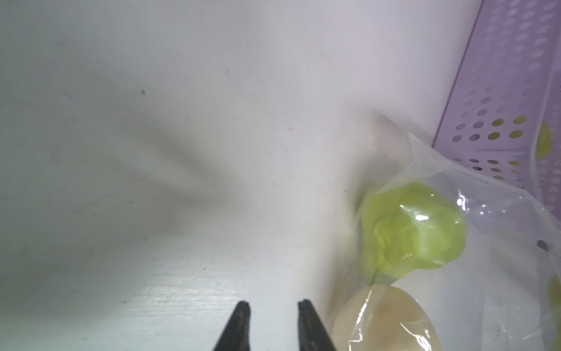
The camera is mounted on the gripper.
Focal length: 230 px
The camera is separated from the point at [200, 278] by 5.1 inches.
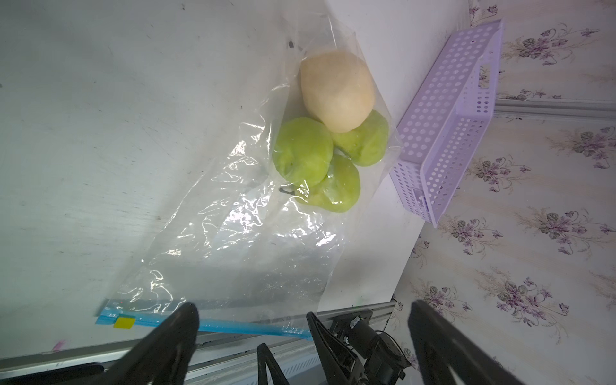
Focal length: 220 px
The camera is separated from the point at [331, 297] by 18.4 inches.
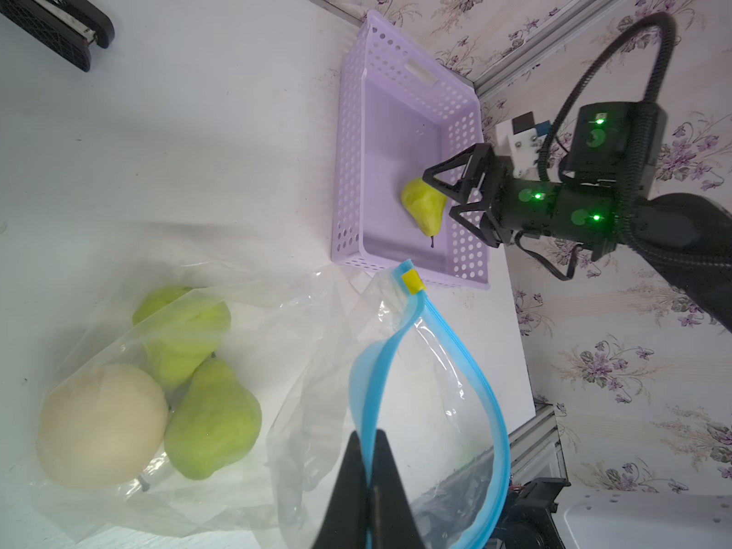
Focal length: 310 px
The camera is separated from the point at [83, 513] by 9.6 inches.
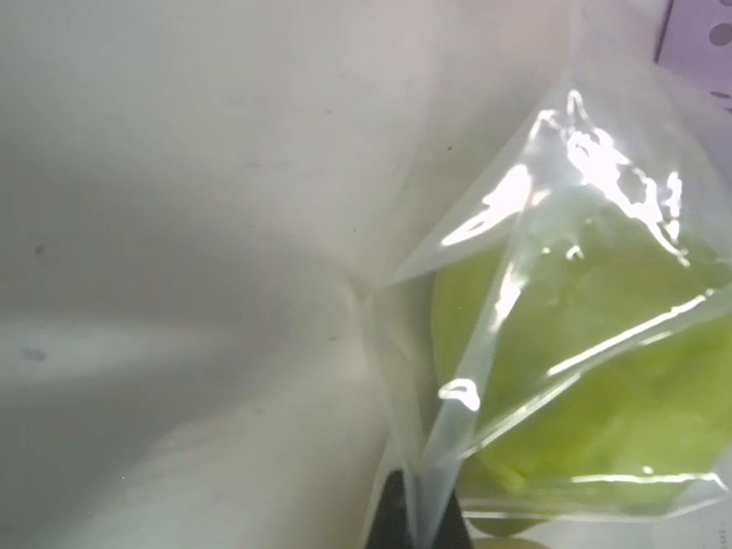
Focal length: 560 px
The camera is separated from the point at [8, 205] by 2.9 inches.
